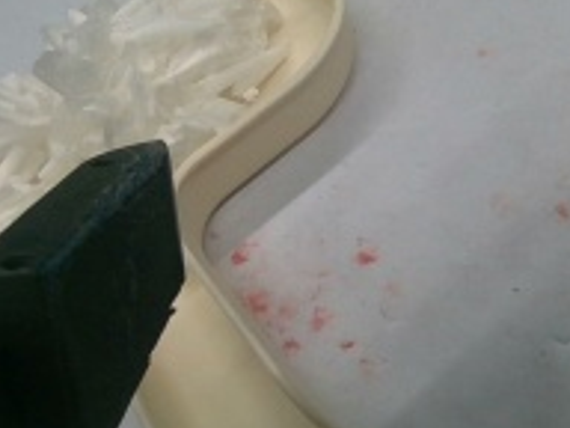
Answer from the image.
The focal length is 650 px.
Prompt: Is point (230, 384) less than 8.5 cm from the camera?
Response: no

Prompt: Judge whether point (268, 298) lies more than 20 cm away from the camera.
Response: no

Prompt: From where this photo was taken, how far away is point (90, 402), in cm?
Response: 8.0 cm

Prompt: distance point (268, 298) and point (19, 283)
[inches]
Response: 3.3 in

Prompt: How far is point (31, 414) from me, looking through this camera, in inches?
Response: 3.1 in

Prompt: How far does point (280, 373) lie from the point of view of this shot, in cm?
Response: 14.2 cm

